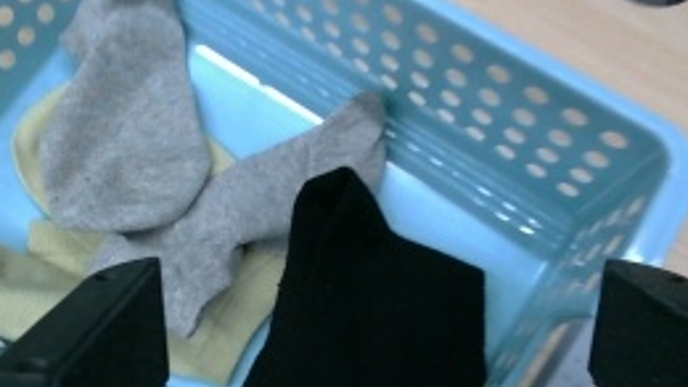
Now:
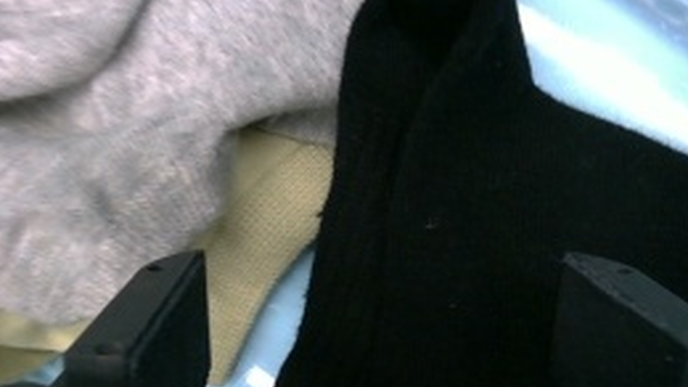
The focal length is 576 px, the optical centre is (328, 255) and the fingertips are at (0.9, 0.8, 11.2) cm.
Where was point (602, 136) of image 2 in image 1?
[418, 252]
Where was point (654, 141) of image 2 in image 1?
[447, 255]
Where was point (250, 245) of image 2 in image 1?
[245, 306]
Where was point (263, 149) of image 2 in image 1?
[254, 259]
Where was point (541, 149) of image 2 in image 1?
[387, 257]
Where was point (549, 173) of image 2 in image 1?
[390, 268]
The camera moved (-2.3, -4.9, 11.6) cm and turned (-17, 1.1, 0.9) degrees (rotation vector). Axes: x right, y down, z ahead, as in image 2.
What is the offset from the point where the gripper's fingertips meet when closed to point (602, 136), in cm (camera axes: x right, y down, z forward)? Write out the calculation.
Same point in image 1: (418, 252)
Lens distortion: small
Corrected for the turn = (418, 252) rotated by (17, -1.1, -0.9) degrees = (409, 74)
Shift in x = 409 - 602 = -193 px
Pixels from centre = 409 - 328 = 81 px
Depth = (focal length * move right - pixels from centre * move ahead) / shift = (576 * (-2.3) - 81 * 11.6) / (-193) = (-1324.8 - 939.6) / (-193) = -2264.4 / (-193) = 11.7 cm
Right of the camera = (x - centre x) * depth / focal length = (602 - 328) * 11.7 / 576 = 5.6 cm
Down from the camera = (y - centre y) * depth / focal length = (136 - 255) * 11.7 / 576 = -2.4 cm
Offset = (right, down, depth) - fingertips = (5.6, -2.4, 11.7) - (0.9, 0.8, 11.2) = (4.7, -3.2, 0.5) cm
Between the fingers? no
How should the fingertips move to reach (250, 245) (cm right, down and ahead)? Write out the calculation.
Same point in image 1: (245, 306)
Lens distortion: small
Corrected for the turn = (245, 306) rotated by (17, -1.1, -0.9) degrees = (231, 135)
Shift in y = 135 - 245 = -110 px
Pixels from centre = 135 - 255 = -120 px
Depth = (focal length * move down - pixels from centre * move ahead) / shift = (576 * (-4.9) - (-120) * 11.6) / (-110) = (-2822.4 - (-1392)) / (-110) = -1430.4 / (-110) = 13.0 cm
Right of the camera = (x - centre x) * depth / focal length = (250 - 328) * 13.0 / 576 = -1.8 cm
Down from the camera = (y - centre y) * depth / focal length = (245 - 255) * 13.0 / 576 = -0.2 cm
Offset = (right, down, depth) - fingertips = (-1.8, -0.2, 13.0) - (0.9, 0.8, 11.2) = (-2.7, -1.0, 1.8) cm
Between the fingers? no
